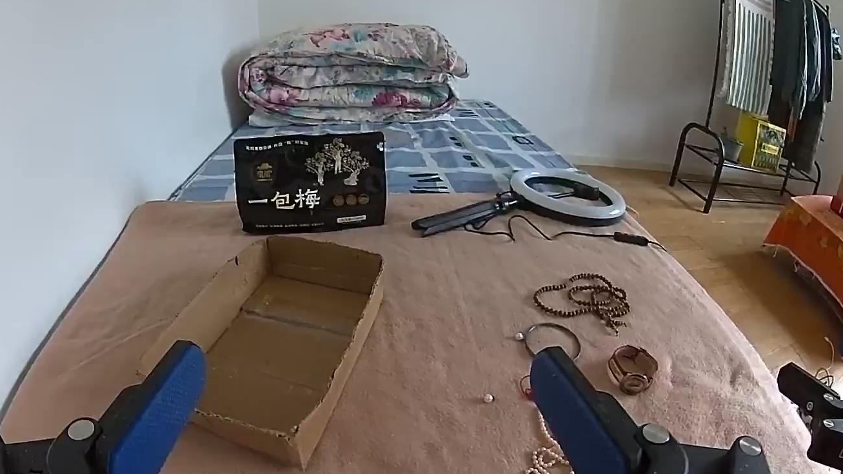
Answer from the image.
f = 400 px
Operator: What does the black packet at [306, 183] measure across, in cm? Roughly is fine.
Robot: 15
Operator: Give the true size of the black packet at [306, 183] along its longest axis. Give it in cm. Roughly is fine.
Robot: 23
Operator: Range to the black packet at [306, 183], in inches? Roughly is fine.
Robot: 24
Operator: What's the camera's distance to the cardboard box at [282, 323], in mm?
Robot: 442
